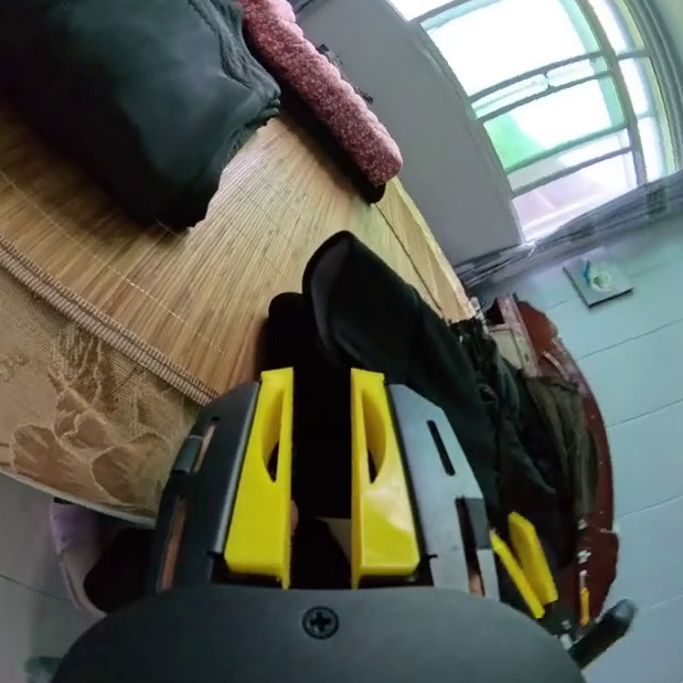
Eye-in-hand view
Distance from camera: which is greater, the spot at pixel x=569, y=209 or the spot at pixel x=531, y=401?
The spot at pixel x=569, y=209

I need to know which of the spot at pixel x=425, y=269 and the spot at pixel x=59, y=381 is farther from the camera.
The spot at pixel x=425, y=269

The spot at pixel x=196, y=381 or the spot at pixel x=292, y=251, which one's closer?
The spot at pixel x=196, y=381

Let me check the distance from the spot at pixel x=292, y=251 to the spot at pixel x=425, y=269. (in centimetres) No need to be exact.
88cm

At what distance from the camera does the spot at pixel x=102, y=211 appear (centimetres)? No need to be exact.
19cm

